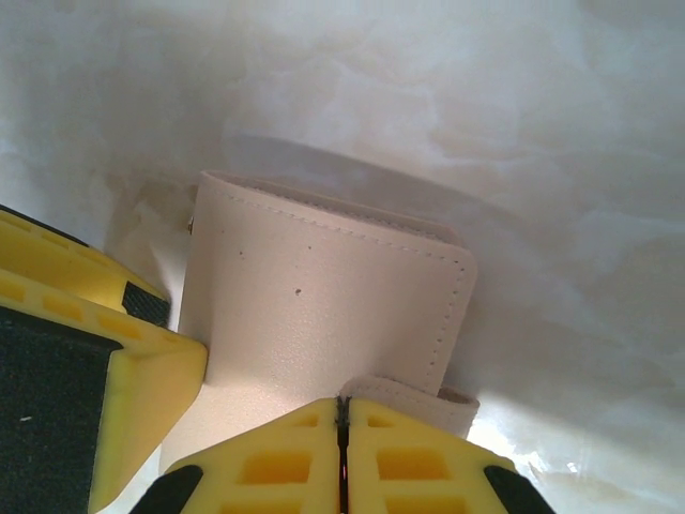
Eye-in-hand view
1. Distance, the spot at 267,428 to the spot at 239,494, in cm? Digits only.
1.8
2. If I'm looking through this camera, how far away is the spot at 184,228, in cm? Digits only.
13.5
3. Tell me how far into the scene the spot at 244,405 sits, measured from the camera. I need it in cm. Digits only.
11.2
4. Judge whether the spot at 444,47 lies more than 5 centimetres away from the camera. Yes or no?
yes
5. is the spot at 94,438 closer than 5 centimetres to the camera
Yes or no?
no
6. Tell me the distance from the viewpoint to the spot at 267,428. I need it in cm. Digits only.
7.6
